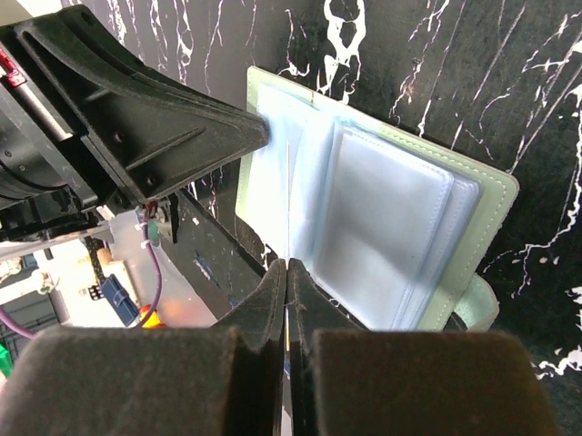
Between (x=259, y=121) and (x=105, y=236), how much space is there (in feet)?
2.254

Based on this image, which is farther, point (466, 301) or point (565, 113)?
point (466, 301)

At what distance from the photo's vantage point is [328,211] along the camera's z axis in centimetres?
18.2

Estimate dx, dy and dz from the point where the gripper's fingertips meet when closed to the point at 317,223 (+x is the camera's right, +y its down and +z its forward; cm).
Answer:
(1.6, -1.9, 4.5)

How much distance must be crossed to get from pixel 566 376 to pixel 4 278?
4.936 feet

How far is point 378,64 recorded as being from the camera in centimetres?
14.7

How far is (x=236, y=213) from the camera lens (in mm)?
268

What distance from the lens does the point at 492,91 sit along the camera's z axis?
117 mm

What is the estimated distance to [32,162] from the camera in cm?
19.2

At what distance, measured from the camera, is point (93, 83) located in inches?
6.99

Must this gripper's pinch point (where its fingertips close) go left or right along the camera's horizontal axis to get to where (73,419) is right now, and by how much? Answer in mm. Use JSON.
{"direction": "left", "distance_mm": 16}

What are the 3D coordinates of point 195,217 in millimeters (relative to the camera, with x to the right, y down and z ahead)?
(-97, -4, 364)

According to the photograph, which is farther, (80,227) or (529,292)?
(80,227)

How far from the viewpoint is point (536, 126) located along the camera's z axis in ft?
0.363

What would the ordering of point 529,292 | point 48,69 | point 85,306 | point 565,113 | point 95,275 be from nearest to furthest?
point 565,113
point 529,292
point 48,69
point 95,275
point 85,306

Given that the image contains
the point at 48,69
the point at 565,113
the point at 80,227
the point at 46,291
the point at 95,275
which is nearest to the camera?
the point at 565,113

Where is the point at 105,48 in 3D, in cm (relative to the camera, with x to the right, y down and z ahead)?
(-9.8, -9.1, 18.6)

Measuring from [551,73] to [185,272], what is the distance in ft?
1.312

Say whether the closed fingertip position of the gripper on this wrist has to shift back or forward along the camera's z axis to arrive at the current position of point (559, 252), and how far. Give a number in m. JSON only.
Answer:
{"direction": "back", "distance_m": 0.033}

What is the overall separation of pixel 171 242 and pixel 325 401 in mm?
423

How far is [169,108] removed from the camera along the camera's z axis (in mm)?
188

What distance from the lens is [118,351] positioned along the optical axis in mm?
32

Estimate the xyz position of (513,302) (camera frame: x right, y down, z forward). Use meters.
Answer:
(0.084, 0.030, 0.133)

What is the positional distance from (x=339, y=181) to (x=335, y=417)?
0.478 ft

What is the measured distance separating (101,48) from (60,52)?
0.028 metres

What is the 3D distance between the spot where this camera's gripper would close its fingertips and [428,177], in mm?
66

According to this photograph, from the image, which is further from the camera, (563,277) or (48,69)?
(48,69)
